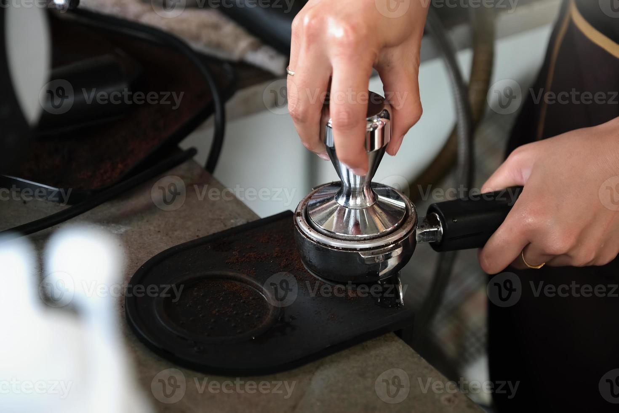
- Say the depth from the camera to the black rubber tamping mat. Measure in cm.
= 49.3
